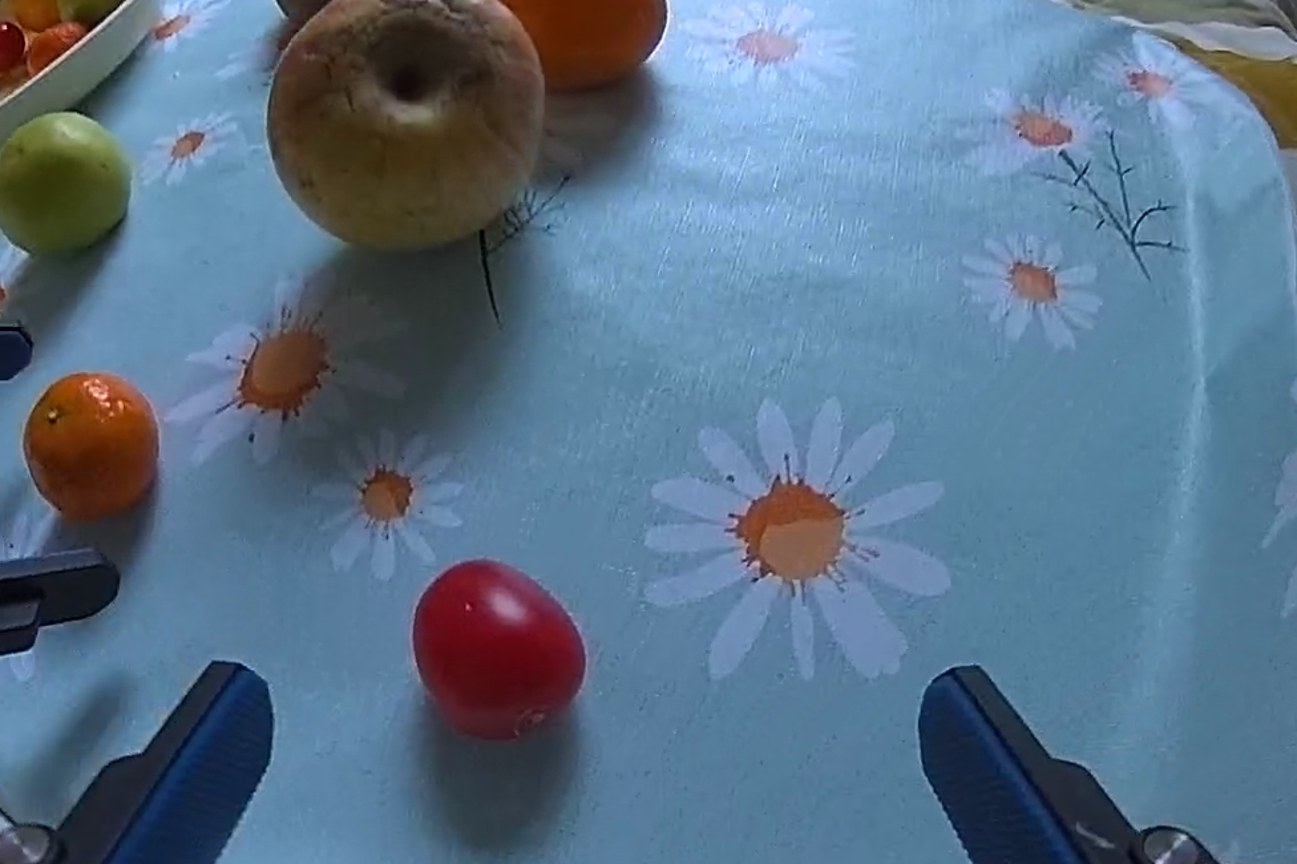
Does `assert z(the apple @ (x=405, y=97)) <= z(the red fruit @ (x=0, y=49))` pass, with z the distance along the camera's optical axis?

yes

Relative to the apple, does the red fruit @ (x=0, y=49) belong to the background or the foreground of the shot?

the background

Which side edge of the image, right or left, would the apple reach first if pushed sideways along the shortest route out?

left

Suppose the camera faces due south. Is the red fruit @ (x=0, y=49) on the west or east side of the apple?

east

Advising a photographer using on-camera flash on two matching objects: which risks being overexposed, the red tomato @ (x=502, y=655) or the orange @ (x=590, y=1)?

the red tomato

Treating the image as a 2D array with row 0 at the bottom, is the apple in a lower-numbered row than the red tomato @ (x=502, y=655)?

no

